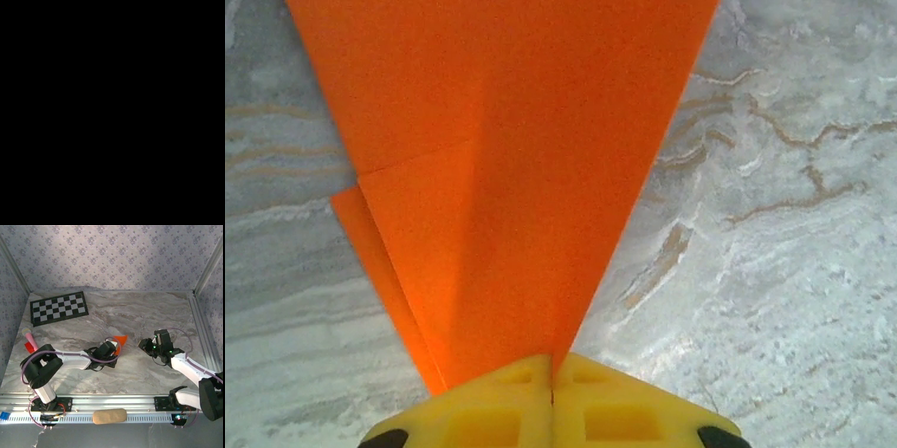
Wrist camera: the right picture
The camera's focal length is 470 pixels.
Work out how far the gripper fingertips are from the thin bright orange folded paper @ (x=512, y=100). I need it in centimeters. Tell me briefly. The distance from the fingertips to the thin bright orange folded paper @ (x=512, y=100) is 5.7 cm.
